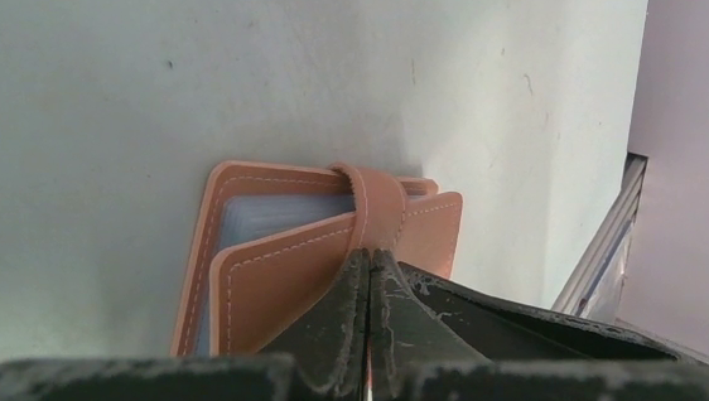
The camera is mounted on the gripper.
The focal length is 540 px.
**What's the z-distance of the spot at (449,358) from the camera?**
7.8 cm

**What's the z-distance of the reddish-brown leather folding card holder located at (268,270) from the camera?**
12.9 cm

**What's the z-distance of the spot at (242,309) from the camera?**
12.6 cm

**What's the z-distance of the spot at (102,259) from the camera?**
11.8 cm

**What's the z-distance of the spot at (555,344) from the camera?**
14.5 cm

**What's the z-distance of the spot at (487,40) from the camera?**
22.2 cm

